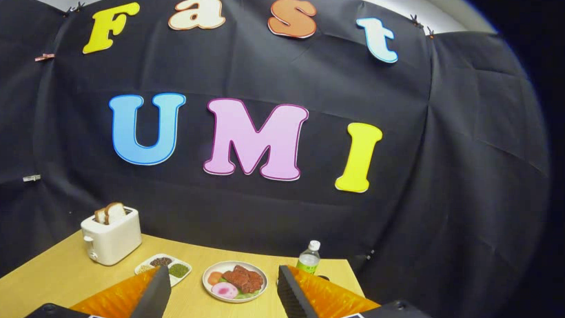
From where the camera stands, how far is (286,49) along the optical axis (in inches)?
29.58

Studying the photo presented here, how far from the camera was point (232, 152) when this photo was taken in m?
0.793

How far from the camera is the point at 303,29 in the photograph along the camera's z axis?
745 mm

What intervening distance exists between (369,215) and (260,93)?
70.2 cm

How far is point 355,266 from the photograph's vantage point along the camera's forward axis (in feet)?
3.086

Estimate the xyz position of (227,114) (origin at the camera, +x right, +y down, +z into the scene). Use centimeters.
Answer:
(-18.6, -18.1, 76.7)

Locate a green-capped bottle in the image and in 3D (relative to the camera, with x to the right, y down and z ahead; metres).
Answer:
(309, 259), at (0.083, 0.297, 0.544)

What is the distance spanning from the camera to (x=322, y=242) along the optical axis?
0.889m

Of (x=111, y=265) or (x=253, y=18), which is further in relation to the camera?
(x=253, y=18)

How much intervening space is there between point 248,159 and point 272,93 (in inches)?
11.24

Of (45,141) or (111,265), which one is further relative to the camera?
(45,141)

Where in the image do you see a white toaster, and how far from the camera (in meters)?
(111, 236), 0.524 meters

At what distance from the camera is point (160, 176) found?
2.602 ft

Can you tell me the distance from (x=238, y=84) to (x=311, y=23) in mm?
429

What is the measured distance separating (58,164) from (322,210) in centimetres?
132.7

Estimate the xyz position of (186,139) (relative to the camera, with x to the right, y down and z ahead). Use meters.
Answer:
(-0.349, -0.088, 0.777)

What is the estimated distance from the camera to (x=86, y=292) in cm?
34.2

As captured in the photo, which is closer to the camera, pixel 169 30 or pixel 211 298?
pixel 211 298

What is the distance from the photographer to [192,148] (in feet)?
2.575
